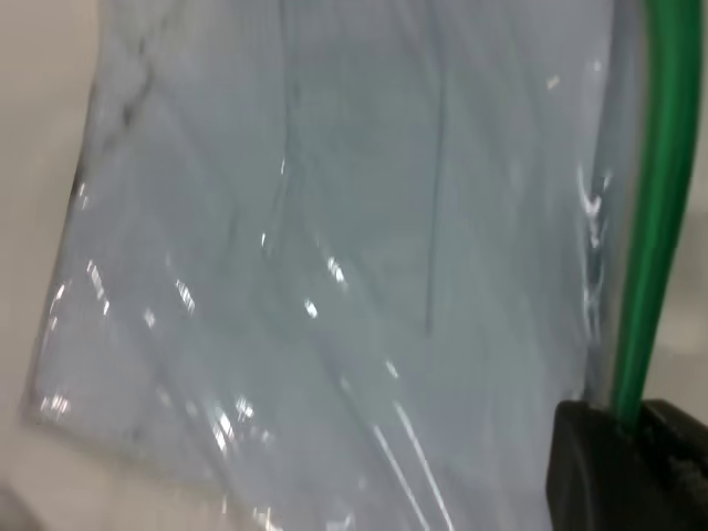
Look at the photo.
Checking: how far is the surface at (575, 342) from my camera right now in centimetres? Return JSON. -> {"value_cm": 21.0}
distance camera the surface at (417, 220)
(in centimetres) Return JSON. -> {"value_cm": 22.4}
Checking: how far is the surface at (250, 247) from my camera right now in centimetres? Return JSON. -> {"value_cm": 24.2}
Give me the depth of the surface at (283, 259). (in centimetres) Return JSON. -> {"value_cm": 23.9}
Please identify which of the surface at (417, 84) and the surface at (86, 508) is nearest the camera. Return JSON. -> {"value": "surface at (417, 84)"}
